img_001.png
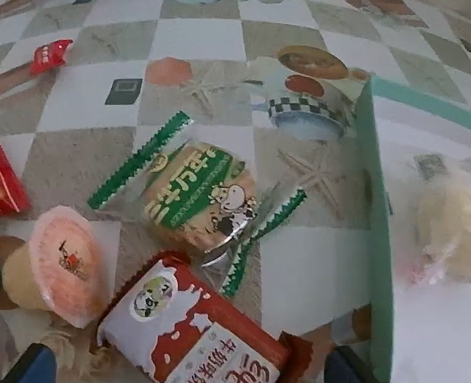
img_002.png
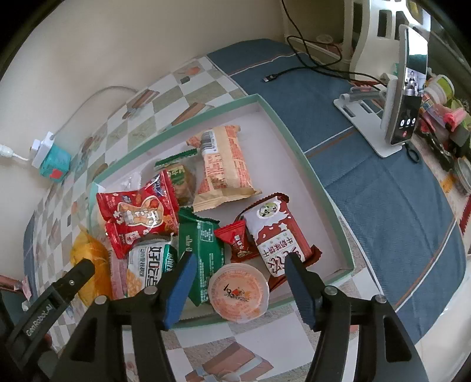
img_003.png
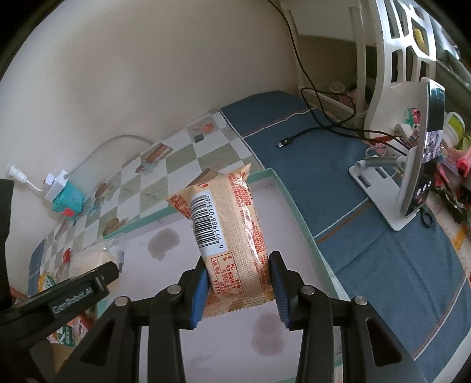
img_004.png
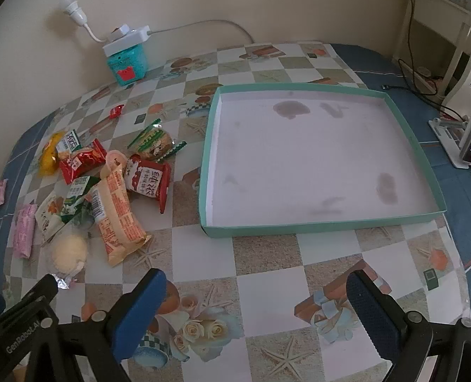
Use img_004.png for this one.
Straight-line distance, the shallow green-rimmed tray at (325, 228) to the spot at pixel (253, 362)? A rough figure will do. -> 15 cm
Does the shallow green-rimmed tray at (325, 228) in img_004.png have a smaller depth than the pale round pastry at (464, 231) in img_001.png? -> no
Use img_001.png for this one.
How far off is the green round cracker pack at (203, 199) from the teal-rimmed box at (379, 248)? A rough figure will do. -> 8 cm
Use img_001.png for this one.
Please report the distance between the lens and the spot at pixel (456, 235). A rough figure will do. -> 13 cm
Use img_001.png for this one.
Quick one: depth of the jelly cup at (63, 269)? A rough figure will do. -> 11 cm
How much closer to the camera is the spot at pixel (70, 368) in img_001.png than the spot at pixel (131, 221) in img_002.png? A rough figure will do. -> 3 cm
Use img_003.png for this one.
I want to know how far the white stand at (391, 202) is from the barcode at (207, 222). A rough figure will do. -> 23 cm
